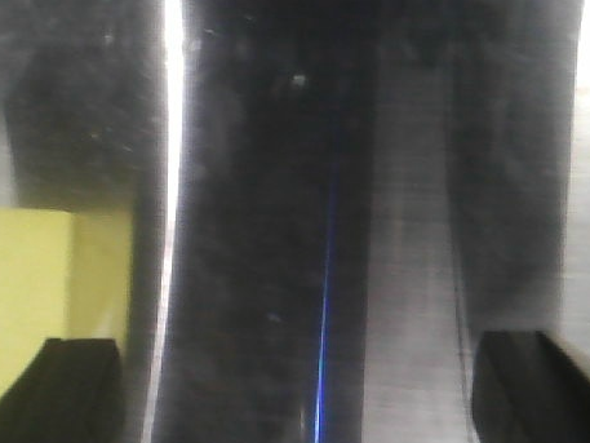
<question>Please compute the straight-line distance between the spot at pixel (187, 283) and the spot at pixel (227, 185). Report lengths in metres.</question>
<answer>Roughly 0.034m</answer>
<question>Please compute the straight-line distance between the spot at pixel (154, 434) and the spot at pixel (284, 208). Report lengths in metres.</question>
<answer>Roughly 0.085m</answer>
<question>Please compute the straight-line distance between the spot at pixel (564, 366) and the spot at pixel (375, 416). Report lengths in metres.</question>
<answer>Roughly 0.107m</answer>
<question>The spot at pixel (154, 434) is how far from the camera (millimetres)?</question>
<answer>Roughly 210mm</answer>
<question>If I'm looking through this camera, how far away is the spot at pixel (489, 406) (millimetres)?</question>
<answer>Roughly 104mm</answer>
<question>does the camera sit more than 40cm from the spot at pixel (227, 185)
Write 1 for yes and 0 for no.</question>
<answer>0</answer>
